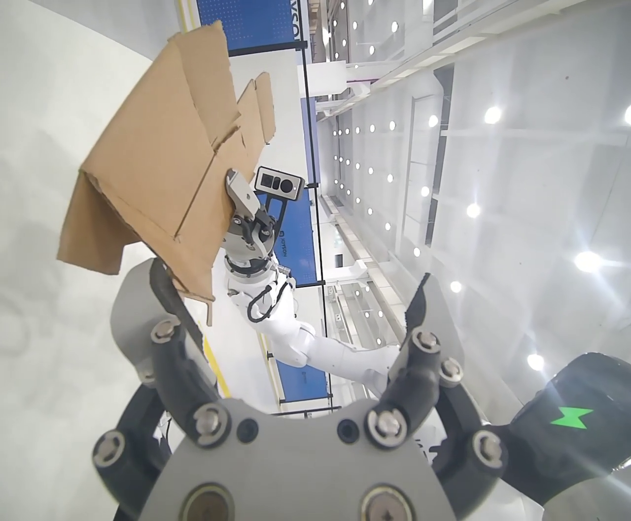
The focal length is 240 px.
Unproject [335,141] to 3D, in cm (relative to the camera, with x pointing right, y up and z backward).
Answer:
(98.9, 352.9, -670.8)

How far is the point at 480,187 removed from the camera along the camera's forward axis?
367.6 centimetres

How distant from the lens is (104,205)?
10.3 cm

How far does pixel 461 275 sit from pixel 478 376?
1.878m

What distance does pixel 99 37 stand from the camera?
32.2 centimetres

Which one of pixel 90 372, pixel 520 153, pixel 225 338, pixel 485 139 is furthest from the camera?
pixel 485 139

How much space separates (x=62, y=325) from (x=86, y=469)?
7.01 inches

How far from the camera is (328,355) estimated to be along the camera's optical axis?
1.913 feet

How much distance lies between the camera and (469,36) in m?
2.815

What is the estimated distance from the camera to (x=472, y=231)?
3988 mm

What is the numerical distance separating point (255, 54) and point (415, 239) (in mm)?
4546

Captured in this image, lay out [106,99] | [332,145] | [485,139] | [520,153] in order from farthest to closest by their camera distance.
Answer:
[332,145], [485,139], [520,153], [106,99]

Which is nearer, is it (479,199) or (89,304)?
(89,304)

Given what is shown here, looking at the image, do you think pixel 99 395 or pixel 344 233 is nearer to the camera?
pixel 99 395

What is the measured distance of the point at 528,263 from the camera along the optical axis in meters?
3.203

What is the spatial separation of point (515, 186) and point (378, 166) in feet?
11.067

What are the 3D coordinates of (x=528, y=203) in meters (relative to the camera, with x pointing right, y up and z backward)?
(3.123, 0.847, -3.054)

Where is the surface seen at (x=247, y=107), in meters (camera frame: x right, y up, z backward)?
(-0.047, 0.136, -0.199)

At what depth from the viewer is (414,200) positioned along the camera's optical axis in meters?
5.161

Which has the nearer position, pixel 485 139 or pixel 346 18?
pixel 485 139

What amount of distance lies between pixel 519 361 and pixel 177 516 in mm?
5130

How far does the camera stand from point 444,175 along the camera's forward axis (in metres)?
4.314

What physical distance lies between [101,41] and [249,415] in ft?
1.839
